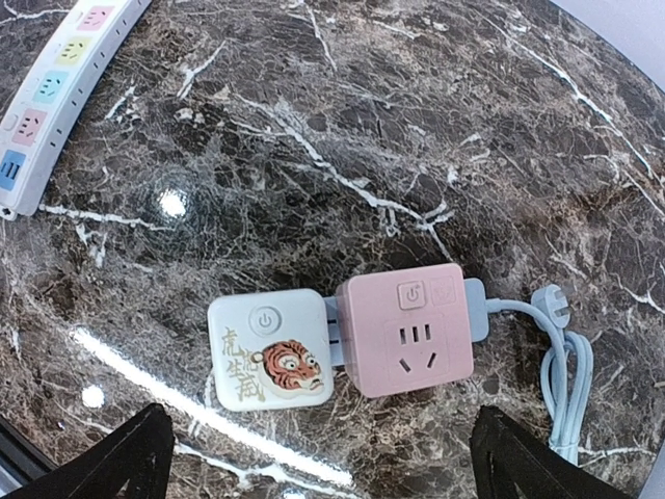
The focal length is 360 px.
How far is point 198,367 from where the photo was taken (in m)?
0.24

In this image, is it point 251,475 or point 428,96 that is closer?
point 251,475

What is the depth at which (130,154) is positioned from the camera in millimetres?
259

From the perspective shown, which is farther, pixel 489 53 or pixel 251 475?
pixel 489 53

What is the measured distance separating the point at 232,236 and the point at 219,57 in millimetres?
164

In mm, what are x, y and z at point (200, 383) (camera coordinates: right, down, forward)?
(-89, 96, 236)

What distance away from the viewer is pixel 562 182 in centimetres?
27.5

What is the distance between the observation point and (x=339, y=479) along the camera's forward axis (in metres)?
0.23

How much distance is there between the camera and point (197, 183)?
25.8cm

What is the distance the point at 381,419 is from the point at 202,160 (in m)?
0.24

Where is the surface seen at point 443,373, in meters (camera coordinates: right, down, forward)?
(0.059, 0.060, 0.160)

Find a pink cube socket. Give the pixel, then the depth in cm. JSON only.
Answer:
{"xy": [407, 331], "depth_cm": 16.3}

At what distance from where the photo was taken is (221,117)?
267 millimetres

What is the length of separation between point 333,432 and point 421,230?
163 millimetres

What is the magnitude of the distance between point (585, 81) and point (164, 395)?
0.52 metres

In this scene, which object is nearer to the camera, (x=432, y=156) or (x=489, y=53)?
(x=432, y=156)

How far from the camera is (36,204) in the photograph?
24.3 centimetres

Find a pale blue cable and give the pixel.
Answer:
(566,385)

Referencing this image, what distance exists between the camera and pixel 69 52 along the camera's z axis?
241 millimetres
